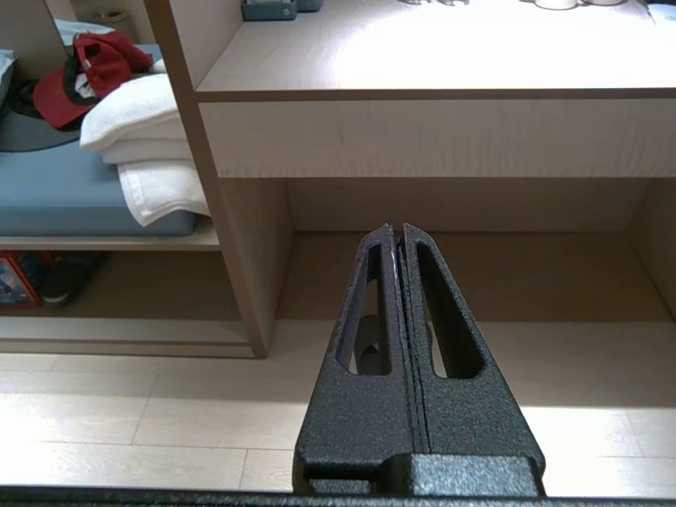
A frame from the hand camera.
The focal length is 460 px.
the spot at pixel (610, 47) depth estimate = 0.80 m
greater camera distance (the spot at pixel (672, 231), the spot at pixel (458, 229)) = the spot at pixel (458, 229)
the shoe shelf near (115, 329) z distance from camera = 1.28 m
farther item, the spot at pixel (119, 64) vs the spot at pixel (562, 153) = the spot at pixel (119, 64)
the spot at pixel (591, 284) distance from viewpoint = 1.36 m
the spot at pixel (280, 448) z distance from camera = 1.08 m
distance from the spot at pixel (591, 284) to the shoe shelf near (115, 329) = 1.39 m
